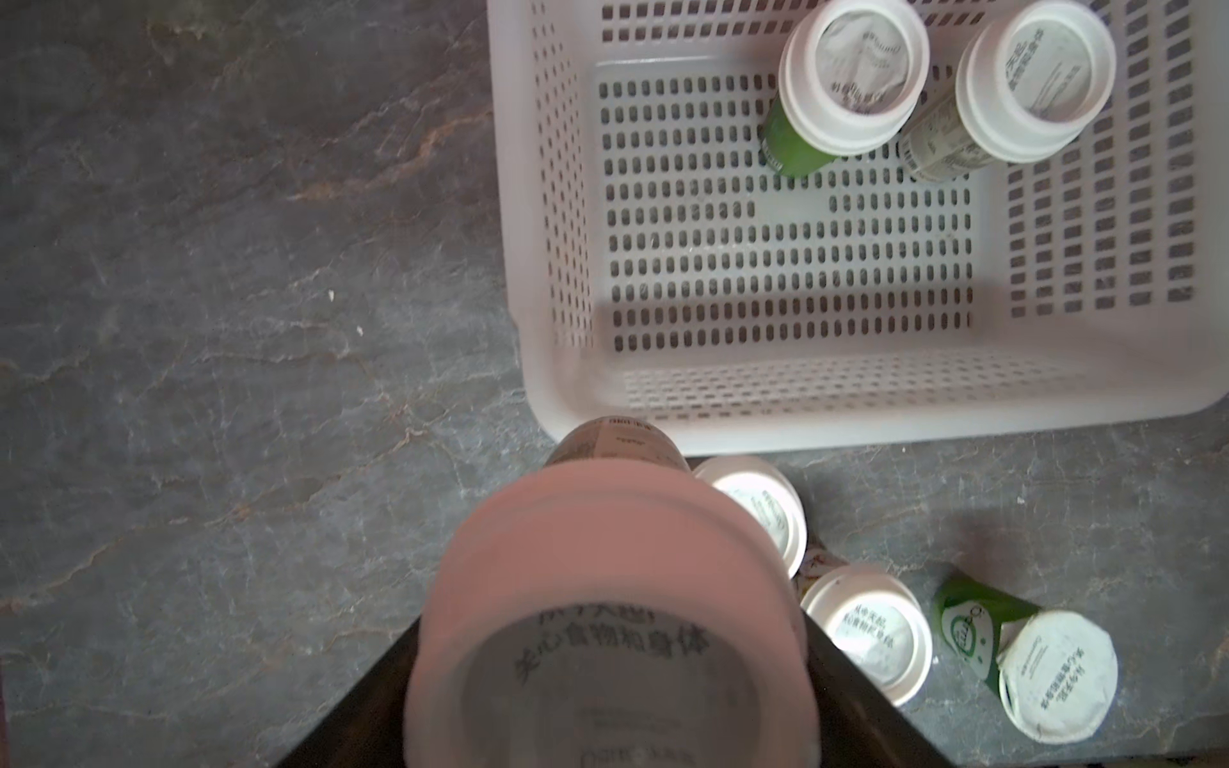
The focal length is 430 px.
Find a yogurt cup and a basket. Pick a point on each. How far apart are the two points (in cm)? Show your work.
Yogurt cup: at (609, 532), depth ≈ 6.4 cm
Basket: at (884, 426), depth ≈ 20.0 cm
Offset across the image ≈ 12.7 cm
Depth offset = 20.0 - 6.4 = 13.6 cm
Total distance = sqrt(offset across the image^2 + depth offset^2) = sqrt(12.7^2 + 13.6^2) = 18.6 cm
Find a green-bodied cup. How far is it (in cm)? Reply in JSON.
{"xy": [855, 66], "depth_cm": 22.2}
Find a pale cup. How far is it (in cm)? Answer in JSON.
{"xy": [1037, 72], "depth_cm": 22.7}
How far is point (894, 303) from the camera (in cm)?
30.1
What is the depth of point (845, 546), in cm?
31.1
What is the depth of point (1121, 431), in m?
0.31
